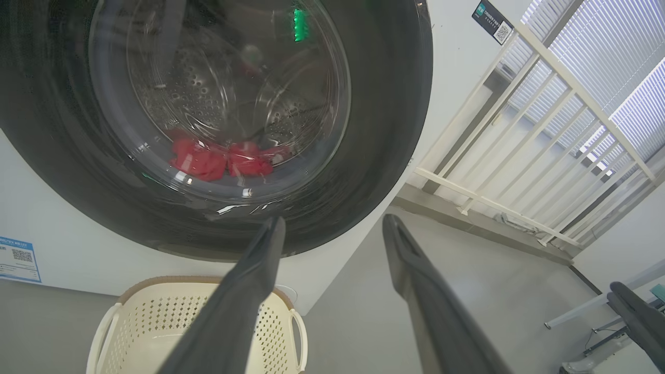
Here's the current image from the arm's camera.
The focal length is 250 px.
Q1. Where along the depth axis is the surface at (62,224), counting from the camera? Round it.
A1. Roughly 36 cm.

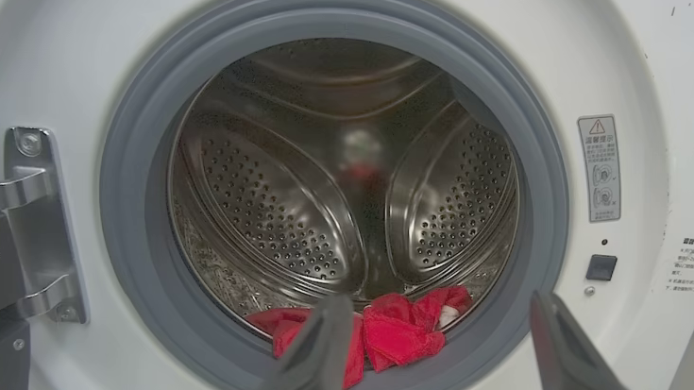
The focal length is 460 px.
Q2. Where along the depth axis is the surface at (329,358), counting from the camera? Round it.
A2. Roughly 9 cm.

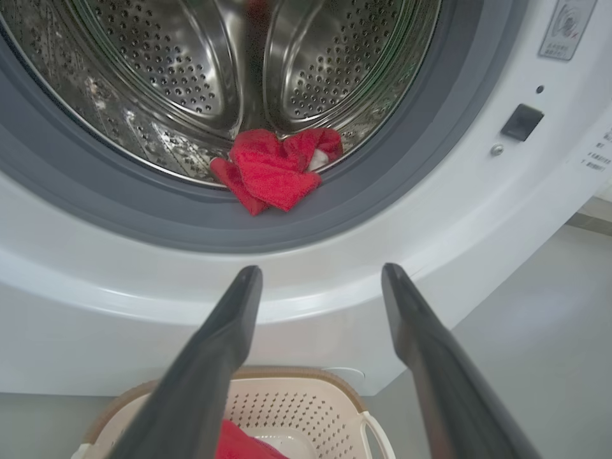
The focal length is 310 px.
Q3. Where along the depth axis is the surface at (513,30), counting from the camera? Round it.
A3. Roughly 17 cm.

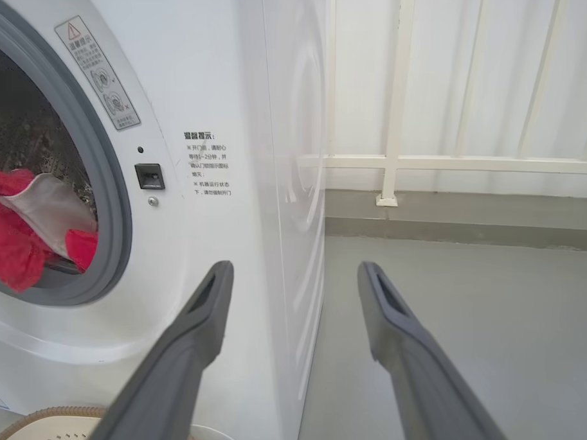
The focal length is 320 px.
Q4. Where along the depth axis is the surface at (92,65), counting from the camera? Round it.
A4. Roughly 23 cm.

